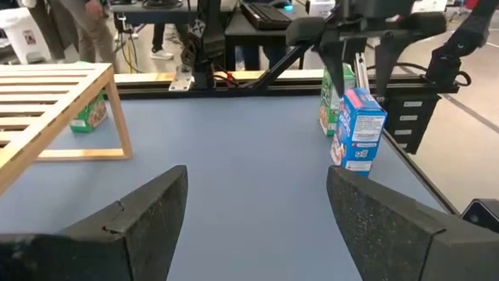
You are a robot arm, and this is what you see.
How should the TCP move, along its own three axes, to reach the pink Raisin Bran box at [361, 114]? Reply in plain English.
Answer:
Move the gripper 16.1 cm to the right, 5.3 cm down and 25.9 cm forward.
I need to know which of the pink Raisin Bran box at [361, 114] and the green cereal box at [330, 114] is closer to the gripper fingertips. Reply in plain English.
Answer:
The pink Raisin Bran box is nearest.
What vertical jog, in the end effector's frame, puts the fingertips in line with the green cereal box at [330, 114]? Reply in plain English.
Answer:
The gripper's vertical error to the green cereal box at [330, 114], expressed in its own frame, is 9.5 cm down.
